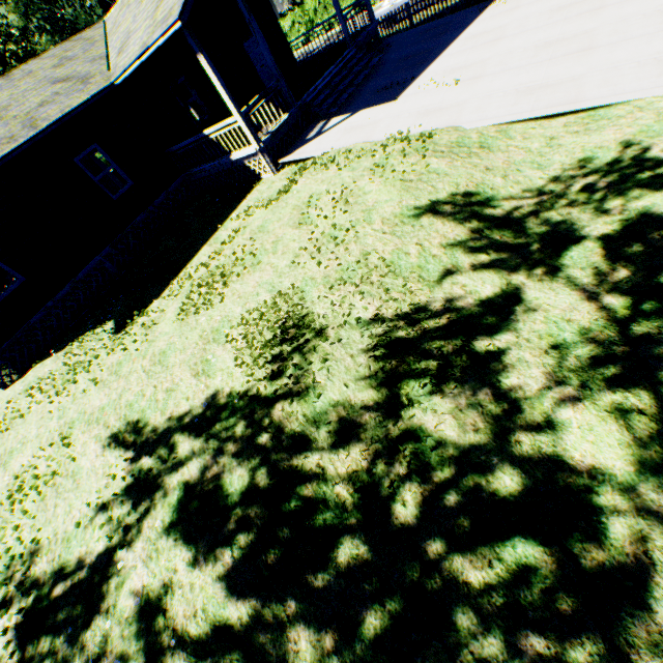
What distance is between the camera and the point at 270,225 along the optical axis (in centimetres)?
852

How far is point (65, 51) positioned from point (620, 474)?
21714 mm

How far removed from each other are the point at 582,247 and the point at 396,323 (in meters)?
2.95

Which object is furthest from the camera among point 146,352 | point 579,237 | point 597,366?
point 146,352

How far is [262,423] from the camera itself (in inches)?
193

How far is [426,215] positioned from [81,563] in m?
7.77

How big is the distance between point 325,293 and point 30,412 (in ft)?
27.0

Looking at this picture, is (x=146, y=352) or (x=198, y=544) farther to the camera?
(x=146, y=352)

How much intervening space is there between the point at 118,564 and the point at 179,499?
103 centimetres

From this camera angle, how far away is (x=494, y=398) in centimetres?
410

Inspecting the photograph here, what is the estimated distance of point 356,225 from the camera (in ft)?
22.0

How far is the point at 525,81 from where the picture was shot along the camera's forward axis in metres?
8.22

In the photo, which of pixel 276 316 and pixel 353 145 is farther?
pixel 353 145

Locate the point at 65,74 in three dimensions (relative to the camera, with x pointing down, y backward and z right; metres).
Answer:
(-9.35, -12.04, -9.65)

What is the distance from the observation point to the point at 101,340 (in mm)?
9172

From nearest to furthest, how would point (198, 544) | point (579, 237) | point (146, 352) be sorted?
point (198, 544)
point (579, 237)
point (146, 352)

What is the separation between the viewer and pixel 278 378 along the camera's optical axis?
17.2 ft

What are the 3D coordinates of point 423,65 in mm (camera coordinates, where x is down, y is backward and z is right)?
(-9293, -11594, 3206)

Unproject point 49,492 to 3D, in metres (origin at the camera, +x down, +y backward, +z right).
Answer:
(2.88, -5.93, -5.05)

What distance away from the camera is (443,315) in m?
5.00

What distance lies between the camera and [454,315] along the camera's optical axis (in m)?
4.95

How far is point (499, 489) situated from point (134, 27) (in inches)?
640
